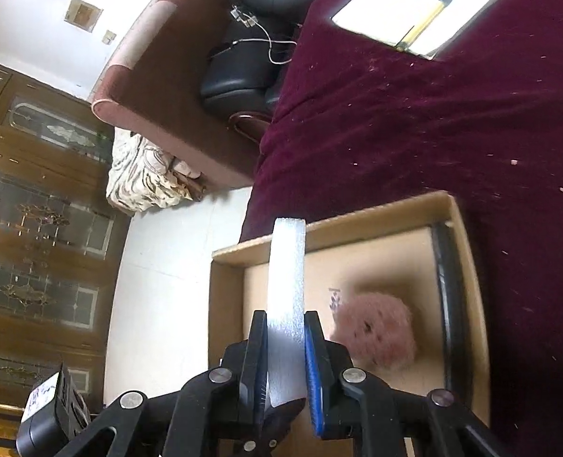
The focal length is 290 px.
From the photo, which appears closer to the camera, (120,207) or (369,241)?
(369,241)

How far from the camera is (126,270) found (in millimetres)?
2445

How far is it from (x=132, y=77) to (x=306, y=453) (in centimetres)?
118.0

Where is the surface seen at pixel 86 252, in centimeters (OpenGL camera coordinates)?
(-193.0, -21.3, -240.1)

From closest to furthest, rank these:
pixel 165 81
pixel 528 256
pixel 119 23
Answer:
pixel 528 256 < pixel 165 81 < pixel 119 23

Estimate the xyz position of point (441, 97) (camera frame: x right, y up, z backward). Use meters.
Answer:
(0.137, 0.115, -0.204)

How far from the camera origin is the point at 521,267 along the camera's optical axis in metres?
0.14

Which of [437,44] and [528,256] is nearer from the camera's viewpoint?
[528,256]

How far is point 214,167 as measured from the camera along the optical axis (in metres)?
1.34

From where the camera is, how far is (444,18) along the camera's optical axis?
210mm

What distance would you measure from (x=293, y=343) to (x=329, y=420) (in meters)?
0.05

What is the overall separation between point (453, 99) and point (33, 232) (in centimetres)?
303.5

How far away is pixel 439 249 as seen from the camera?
171 mm

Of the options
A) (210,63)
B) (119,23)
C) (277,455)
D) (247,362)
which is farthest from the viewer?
(119,23)

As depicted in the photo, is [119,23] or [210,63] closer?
[210,63]

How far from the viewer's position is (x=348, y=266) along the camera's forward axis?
0.22 metres

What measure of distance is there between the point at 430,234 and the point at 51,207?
300.8cm

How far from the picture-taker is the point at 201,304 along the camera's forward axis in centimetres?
158.4

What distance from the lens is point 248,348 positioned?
0.297ft

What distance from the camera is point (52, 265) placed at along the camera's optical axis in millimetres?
2120

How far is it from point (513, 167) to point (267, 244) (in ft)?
0.65

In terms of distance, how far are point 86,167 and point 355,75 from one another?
2.96m

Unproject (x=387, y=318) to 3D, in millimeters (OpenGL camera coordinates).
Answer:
(62, -52, -157)
